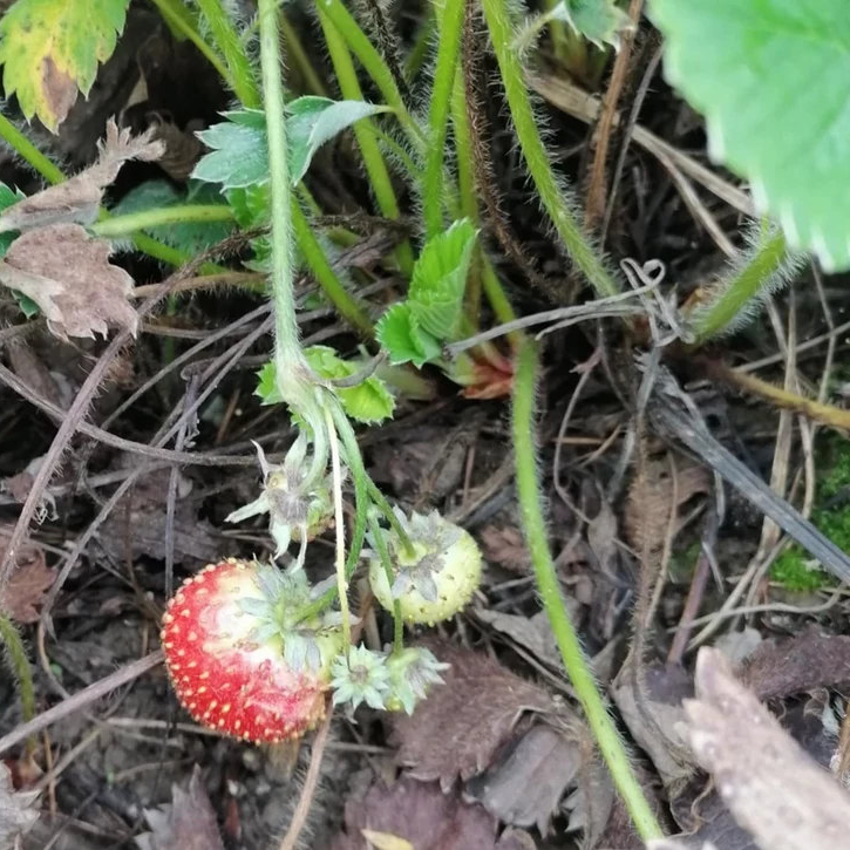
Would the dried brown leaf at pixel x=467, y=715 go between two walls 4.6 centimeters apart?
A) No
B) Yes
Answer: B
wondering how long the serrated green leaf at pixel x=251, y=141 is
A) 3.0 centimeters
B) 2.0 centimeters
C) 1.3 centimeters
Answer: A
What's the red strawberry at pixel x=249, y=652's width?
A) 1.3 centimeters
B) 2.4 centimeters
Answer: B
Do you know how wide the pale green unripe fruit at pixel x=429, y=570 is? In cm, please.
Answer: 1.6 centimeters
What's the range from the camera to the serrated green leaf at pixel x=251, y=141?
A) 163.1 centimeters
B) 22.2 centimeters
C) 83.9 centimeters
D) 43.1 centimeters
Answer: B
